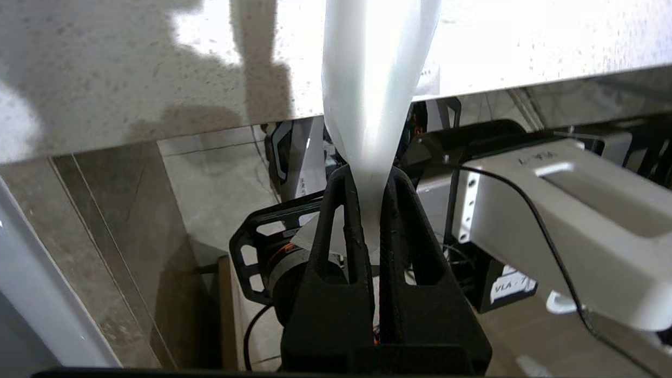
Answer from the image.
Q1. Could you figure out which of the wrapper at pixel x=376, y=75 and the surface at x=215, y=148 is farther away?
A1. The surface at x=215, y=148.

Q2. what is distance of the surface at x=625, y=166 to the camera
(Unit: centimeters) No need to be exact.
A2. 61 cm.

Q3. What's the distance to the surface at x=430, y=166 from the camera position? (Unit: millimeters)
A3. 459 mm.

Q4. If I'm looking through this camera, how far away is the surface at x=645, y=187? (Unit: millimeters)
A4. 408 mm.

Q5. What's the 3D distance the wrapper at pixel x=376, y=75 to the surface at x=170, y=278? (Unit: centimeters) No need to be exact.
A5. 91 cm.

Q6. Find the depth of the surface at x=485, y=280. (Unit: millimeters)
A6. 521 mm.

